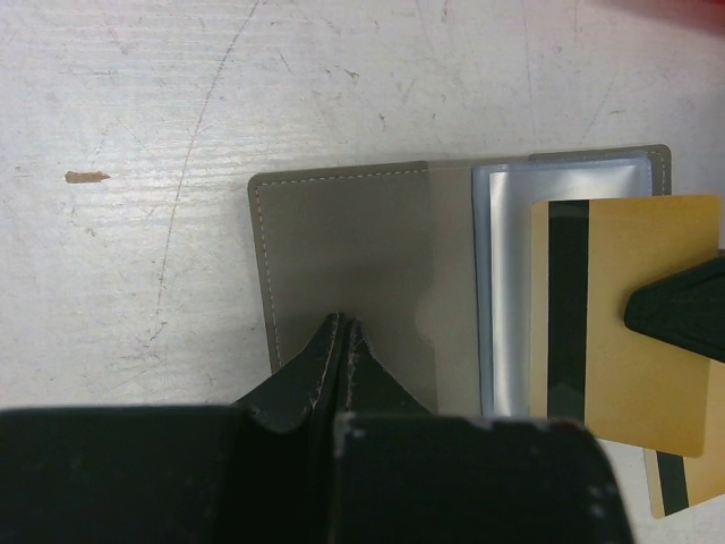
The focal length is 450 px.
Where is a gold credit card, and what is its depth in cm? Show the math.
Pixel: (636, 388)
Edges: (622, 442), (626, 198)
Size in the image = √((626 - 622)² + (442 - 198)²) = 244 px
Real size ≈ 8.3 cm
Depth = focal length × real size / size in the image = 450 × 8.3 / 244 = 15.3 cm
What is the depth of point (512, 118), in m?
0.159
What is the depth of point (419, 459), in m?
0.031
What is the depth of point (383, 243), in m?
0.154
